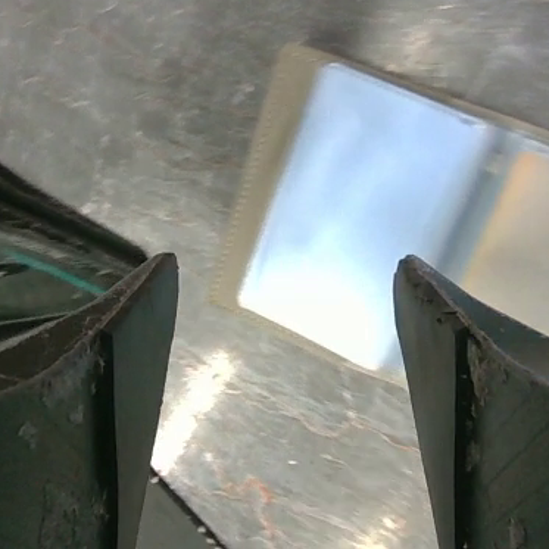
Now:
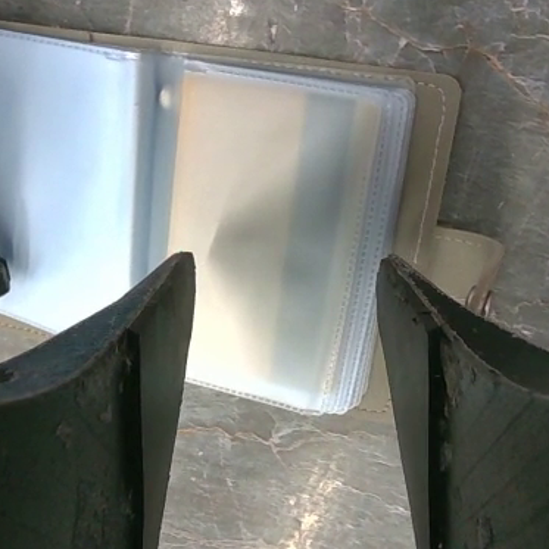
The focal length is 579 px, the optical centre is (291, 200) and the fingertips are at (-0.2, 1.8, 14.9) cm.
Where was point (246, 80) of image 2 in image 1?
out of view
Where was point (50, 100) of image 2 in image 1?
[397, 143]
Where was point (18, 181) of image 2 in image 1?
[332, 201]
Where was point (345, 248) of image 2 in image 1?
out of view
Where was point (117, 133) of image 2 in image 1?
[446, 183]
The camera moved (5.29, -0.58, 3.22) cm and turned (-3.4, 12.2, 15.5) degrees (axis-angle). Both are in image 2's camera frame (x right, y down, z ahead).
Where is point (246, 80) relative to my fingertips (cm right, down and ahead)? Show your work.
In image 1: out of view, so can't triangulate
Depth ~ 15.2 cm
Right of the camera = (x - centre x) * depth / focal length = (246 - 291) * 15.2 / 579 = -1.2 cm
Down from the camera = (y - centre y) * depth / focal length = (80 - 200) * 15.2 / 579 = -3.2 cm
From the fingertips = (right, down, depth) - fingertips = (-1.2, -3.2, 15.2) - (-0.2, 1.8, 14.9) = (-1.0, -5.0, 0.3) cm
Between the fingers? no
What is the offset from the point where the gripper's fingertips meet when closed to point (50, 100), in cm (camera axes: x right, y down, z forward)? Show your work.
In image 1: (397, 143)
Lens distortion: small
Corrected for the turn = (397, 143) rotated by (3.4, -12.2, -15.5) degrees = (251, 100)
Shift in x = 251 - 50 = 201 px
Pixels from centre = 251 - 291 = -40 px
Depth = (focal length * move right - pixels from centre * move ahead) / shift = (579 * 5.29 - (-40) * 3.22) / 201 = (3062.91 - (-128.8)) / 201 = 3191.71 / 201 = 15.9 cm
Right of the camera = (x - centre x) * depth / focal length = (50 - 291) * 15.9 / 579 = -6.6 cm
Down from the camera = (y - centre y) * depth / focal length = (100 - 200) * 15.9 / 579 = -2.7 cm
From the fingertips = (right, down, depth) - fingertips = (-6.6, -2.7, 15.9) - (-0.2, 1.8, 14.9) = (-6.4, -4.5, 1.0) cm
Between the fingers? no
